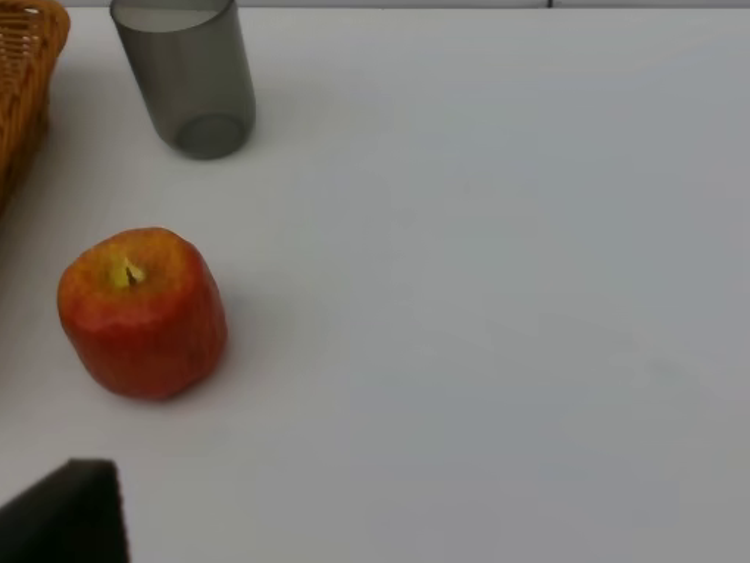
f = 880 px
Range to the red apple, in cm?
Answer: approximately 39.1 centimeters
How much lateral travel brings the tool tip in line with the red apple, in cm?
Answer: left by 13.6 centimeters
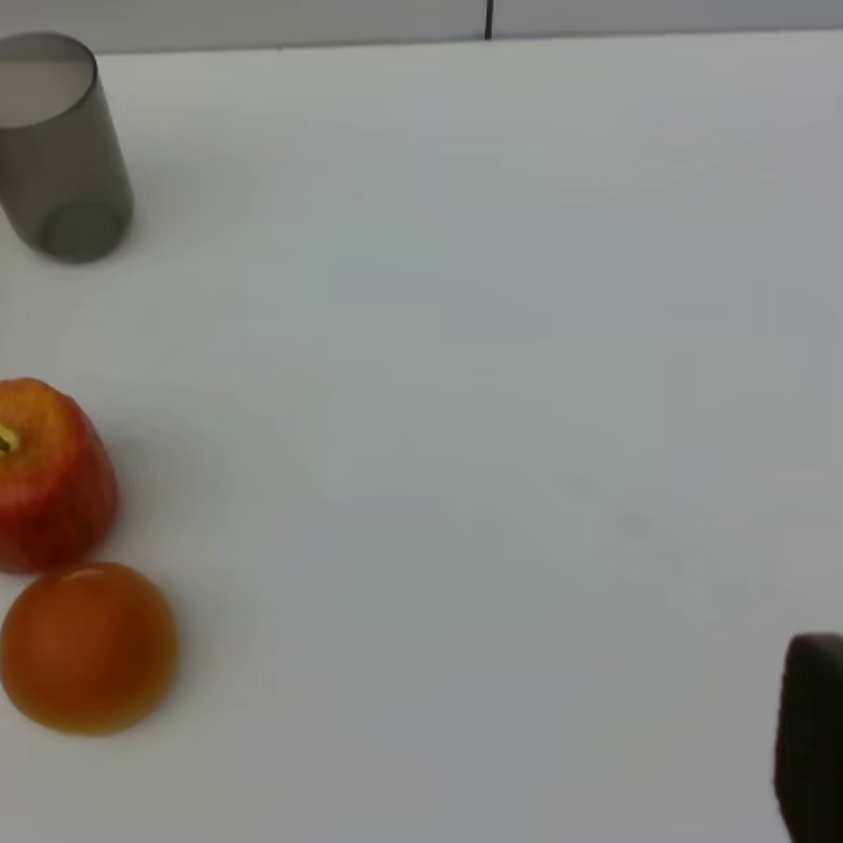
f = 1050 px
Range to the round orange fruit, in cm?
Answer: approximately 38.0 centimeters
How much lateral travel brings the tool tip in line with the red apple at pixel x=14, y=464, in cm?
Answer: left by 12.2 centimeters
